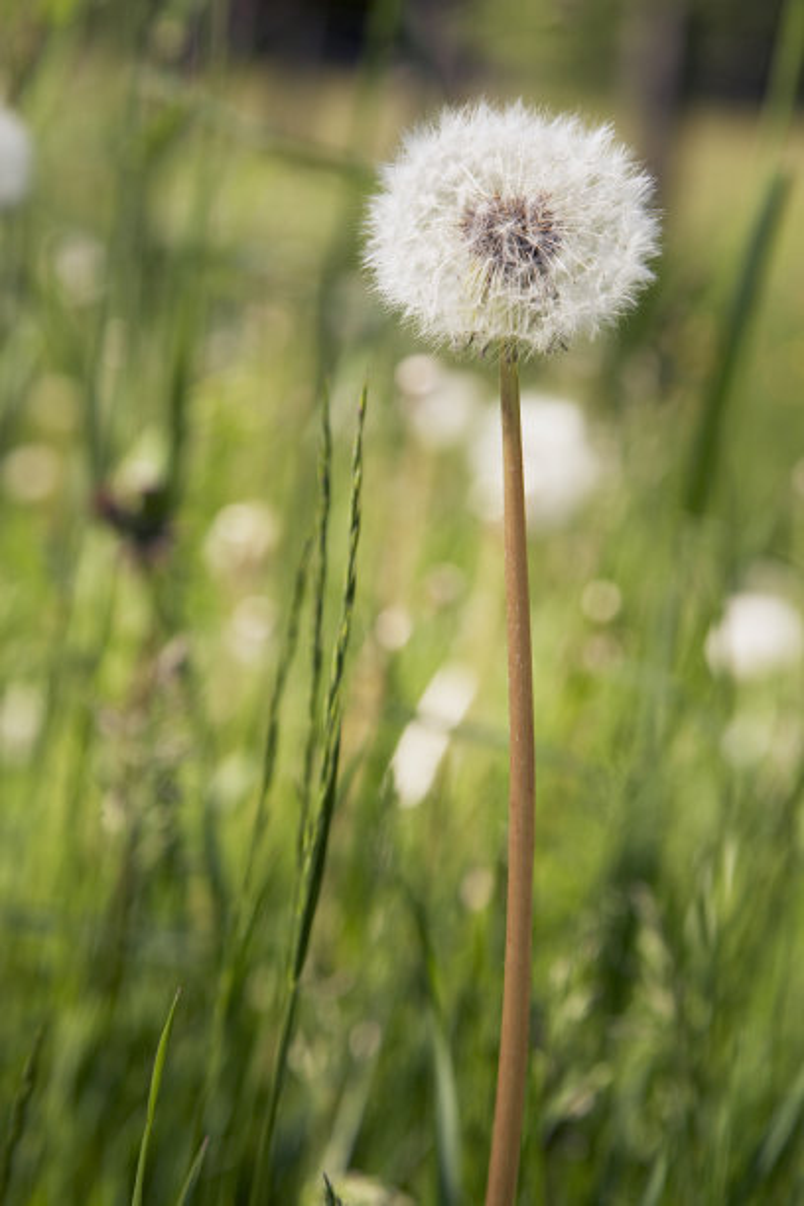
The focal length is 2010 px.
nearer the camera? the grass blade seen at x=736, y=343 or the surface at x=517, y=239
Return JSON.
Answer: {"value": "surface at x=517, y=239"}
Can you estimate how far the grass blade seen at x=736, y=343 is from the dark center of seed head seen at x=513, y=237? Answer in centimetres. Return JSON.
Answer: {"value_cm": 20.6}
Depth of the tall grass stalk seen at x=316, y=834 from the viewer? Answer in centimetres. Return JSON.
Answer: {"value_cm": 29.9}
